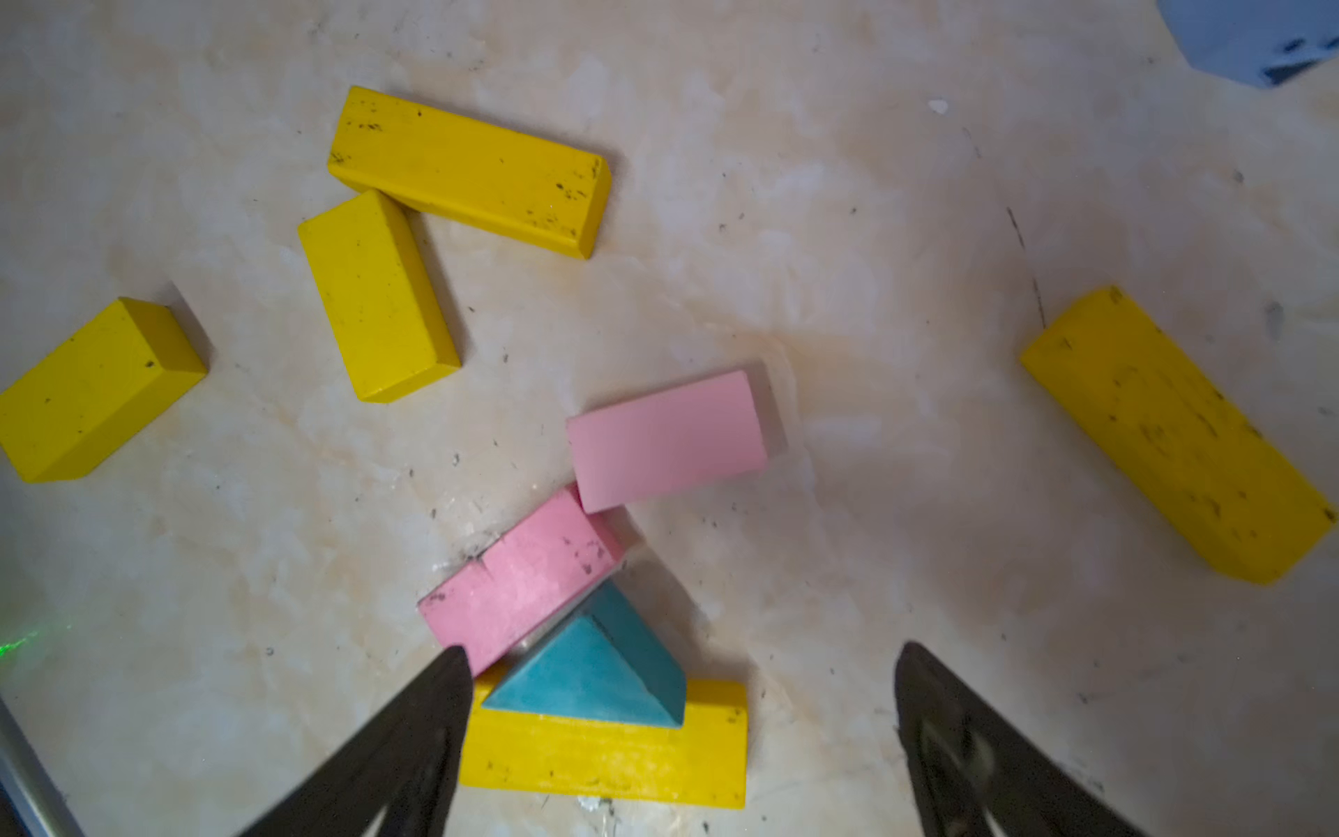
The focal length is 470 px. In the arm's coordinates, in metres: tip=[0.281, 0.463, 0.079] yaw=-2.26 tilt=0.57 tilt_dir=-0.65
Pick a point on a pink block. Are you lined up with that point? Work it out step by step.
Pink block: pixel (555, 556)
Going straight down, the gripper lands at: (677, 593)
Error right in the picture: about -0.039 m
Error up in the picture: about 0.013 m
Picture right, in the arm's axes = (cos(yaw), sin(yaw)) = (cos(-2.26), sin(-2.26)) = (-0.636, -0.772)
Picture up, in the arm's axes = (-sin(yaw), cos(yaw)) = (0.772, -0.636)
Move = error right * picture right + error up * picture up = -0.039 * (-0.636, -0.772) + 0.013 * (0.772, -0.636) = (0.035, 0.022) m
New position = tip + move = (0.281, 0.463) + (0.035, 0.022) = (0.316, 0.485) m
Length of the move = sqrt(0.035^2 + 0.022^2) = 0.041 m
Lined up (within 0.02 m)? 0.041 >= 0.02, so no
